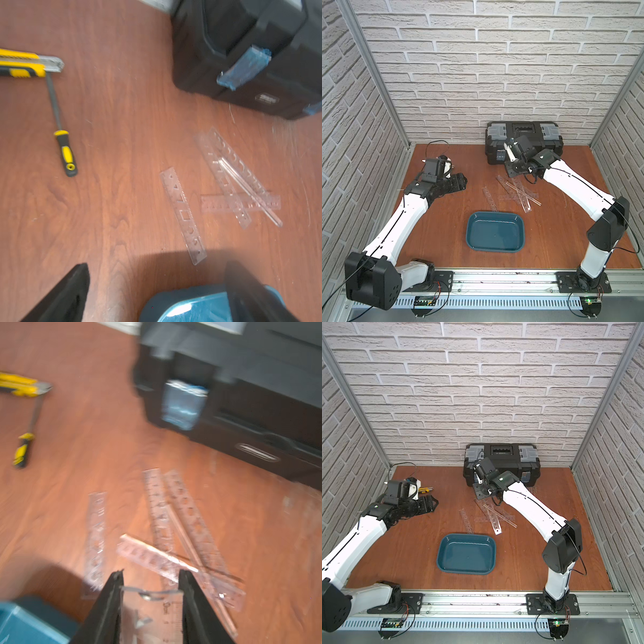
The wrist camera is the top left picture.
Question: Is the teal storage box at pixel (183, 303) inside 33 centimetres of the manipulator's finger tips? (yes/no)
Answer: Yes.

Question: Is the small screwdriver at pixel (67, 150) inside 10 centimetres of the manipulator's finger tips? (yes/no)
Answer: No.

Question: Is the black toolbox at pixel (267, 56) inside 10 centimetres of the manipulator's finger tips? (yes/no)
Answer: No.

